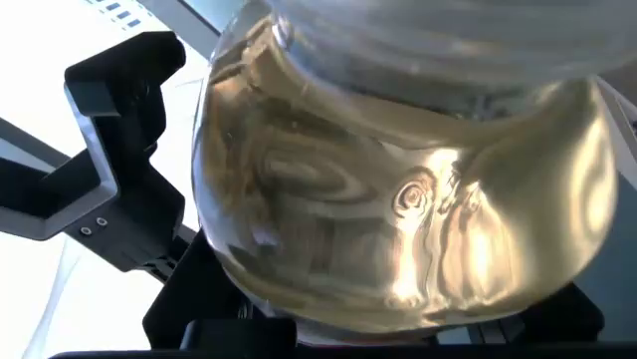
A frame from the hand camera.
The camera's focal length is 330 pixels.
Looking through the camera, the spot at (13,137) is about twenty-eight inches away.
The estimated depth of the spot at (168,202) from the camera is nine inches.
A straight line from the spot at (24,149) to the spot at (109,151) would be twenty-nine inches long.
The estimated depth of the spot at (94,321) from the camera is twenty-nine inches.
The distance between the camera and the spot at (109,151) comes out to seven inches.
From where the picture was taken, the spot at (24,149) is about twenty-eight inches away.
